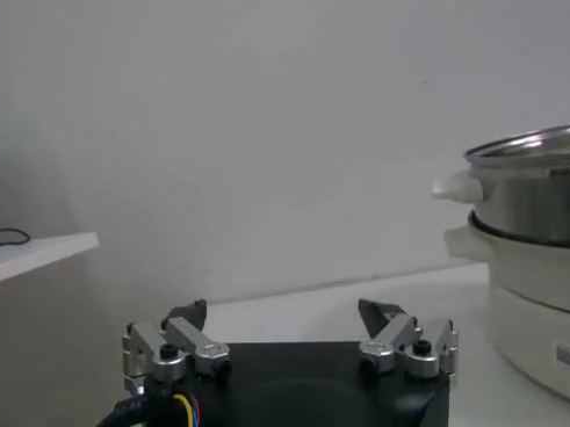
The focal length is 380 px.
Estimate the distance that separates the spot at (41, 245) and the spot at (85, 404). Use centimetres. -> approx. 55.4 centimetres
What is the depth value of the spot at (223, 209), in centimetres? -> approx. 72.0 centimetres
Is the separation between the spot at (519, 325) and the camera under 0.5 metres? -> yes
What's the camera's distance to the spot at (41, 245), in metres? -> approx. 0.475 metres
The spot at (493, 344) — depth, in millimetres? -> approx. 428 millimetres
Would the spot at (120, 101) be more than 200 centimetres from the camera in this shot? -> no
